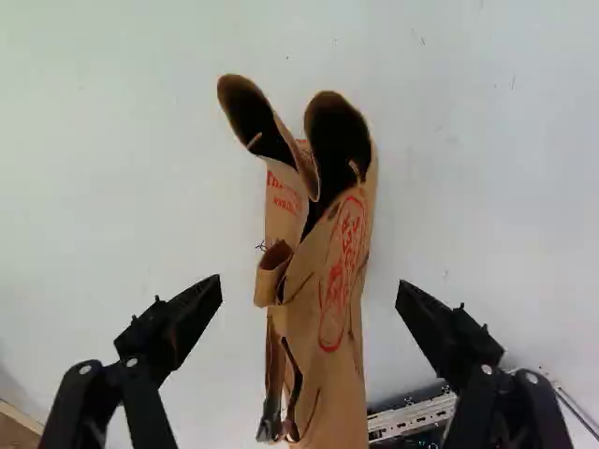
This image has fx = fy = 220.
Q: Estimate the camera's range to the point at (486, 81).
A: Roughly 35.9 centimeters.
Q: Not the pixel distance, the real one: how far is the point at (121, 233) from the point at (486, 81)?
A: Roughly 72.9 centimeters.
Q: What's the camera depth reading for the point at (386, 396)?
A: Roughly 61.4 centimeters.
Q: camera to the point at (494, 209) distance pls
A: Roughly 43.3 centimeters.
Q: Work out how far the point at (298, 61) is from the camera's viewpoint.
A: Roughly 35.2 centimeters.
